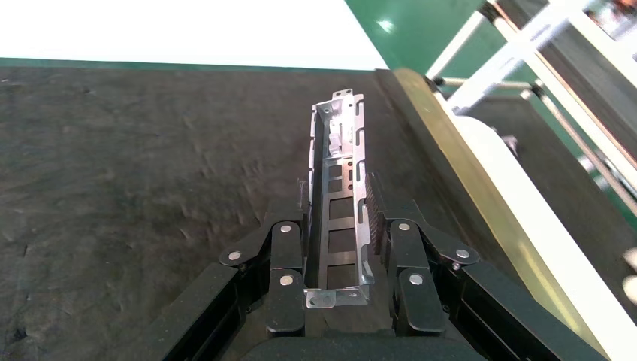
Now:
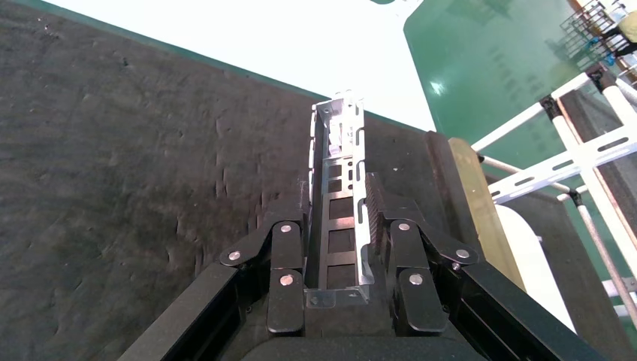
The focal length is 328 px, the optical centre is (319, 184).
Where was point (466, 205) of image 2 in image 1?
[423, 125]
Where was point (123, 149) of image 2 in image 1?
[114, 163]
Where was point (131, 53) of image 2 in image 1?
[88, 80]
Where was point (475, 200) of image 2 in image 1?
[432, 119]
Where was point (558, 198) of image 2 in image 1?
[522, 96]
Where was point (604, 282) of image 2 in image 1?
[579, 158]
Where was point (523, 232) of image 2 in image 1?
[488, 136]
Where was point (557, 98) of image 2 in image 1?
[494, 2]
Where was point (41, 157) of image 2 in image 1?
[51, 188]
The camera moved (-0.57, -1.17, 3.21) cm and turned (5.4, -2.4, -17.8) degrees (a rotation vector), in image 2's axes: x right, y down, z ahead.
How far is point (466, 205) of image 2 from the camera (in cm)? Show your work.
Match in image 1: (423, 125)
Lens distortion: small
Corrected for the turn = (423, 125) rotated by (-5.4, 2.4, 17.8) degrees = (446, 192)
Disparity in x = 446 - 466 = -20 px
Pixels from centre = 446 - 319 = 127 px
Depth = (focal length * move right - pixels from centre * move ahead) / disparity = (328 * (-0.57) - 127 * 3.21) / (-20) = (-186.96 - 407.67) / (-20) = -594.63 / (-20) = 29.7 cm
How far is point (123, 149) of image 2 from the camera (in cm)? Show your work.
Match in image 1: (114, 163)
Lens distortion: small
Corrected for the turn = (114, 163) rotated by (-5.4, 2.4, 17.8) degrees = (145, 136)
Disparity in x = 145 - 123 = 22 px
Pixels from centre = 145 - 319 = -174 px
Depth = (focal length * move right - pixels from centre * move ahead) / disparity = (328 * (-0.57) - (-174) * 3.21) / 22 = (-186.96 - (-558.54)) / 22 = 371.58 / 22 = 16.9 cm
